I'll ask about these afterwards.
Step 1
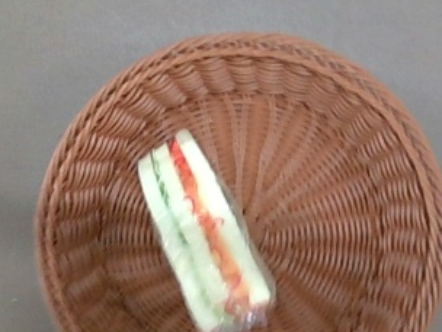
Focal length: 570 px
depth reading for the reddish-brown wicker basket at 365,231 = 437 millimeters.
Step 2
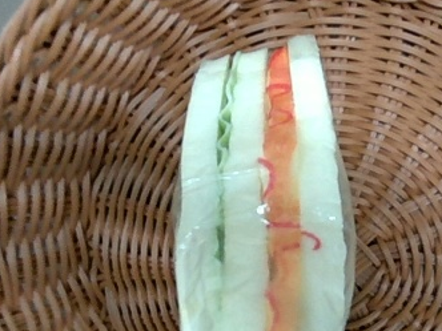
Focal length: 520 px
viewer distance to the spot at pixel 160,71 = 226 millimeters.
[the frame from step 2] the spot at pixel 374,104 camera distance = 209 millimeters.
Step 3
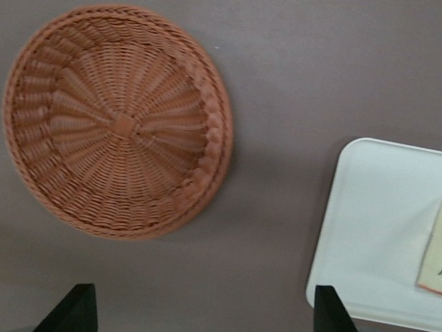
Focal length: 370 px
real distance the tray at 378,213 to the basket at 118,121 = 380 millimeters.
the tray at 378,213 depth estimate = 514 millimeters.
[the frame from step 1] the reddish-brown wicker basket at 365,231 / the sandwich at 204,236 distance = 150 millimeters.
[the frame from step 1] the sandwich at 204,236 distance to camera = 353 millimeters.
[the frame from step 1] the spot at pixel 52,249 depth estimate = 397 millimeters.
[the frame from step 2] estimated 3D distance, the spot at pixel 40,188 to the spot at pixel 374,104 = 140 millimeters.
